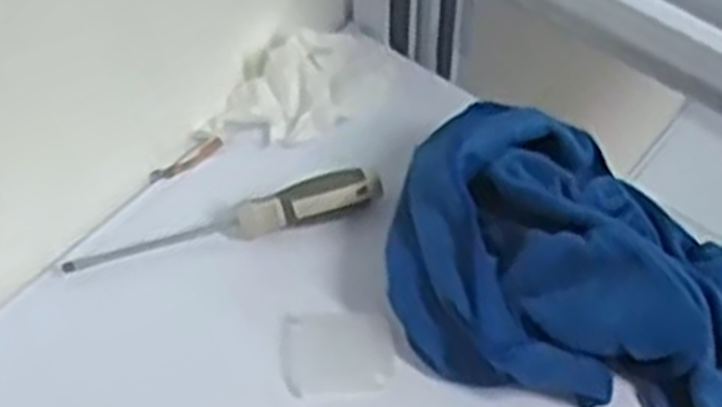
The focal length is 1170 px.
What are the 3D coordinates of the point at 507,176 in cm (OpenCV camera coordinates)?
(8.2, -1.5, 65.5)

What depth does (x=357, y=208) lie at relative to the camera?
72.1cm

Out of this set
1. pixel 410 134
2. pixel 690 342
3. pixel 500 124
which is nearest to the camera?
pixel 690 342

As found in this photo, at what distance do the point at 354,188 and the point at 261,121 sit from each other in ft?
0.310

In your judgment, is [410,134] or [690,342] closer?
[690,342]

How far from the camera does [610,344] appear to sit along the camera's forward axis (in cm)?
60.7

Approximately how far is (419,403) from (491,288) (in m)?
0.083

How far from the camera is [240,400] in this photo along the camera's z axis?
0.641 metres

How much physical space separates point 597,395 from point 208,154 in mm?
297

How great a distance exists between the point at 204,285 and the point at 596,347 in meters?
0.226

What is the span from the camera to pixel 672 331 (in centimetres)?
61.3

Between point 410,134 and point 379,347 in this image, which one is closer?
point 379,347

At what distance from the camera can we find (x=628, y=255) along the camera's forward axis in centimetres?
61.6

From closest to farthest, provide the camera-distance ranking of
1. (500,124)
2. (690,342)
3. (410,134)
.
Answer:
(690,342) < (500,124) < (410,134)

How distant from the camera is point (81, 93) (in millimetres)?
726

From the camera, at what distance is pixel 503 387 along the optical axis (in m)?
0.659

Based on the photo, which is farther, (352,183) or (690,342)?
(352,183)

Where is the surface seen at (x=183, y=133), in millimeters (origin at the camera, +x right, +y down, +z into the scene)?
(-112, -44, 759)

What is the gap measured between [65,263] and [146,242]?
0.046 m

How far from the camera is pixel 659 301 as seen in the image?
0.610 meters

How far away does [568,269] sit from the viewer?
0.625m

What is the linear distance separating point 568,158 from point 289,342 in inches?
7.67

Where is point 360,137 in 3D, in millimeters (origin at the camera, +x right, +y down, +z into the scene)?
(0, -42, 755)
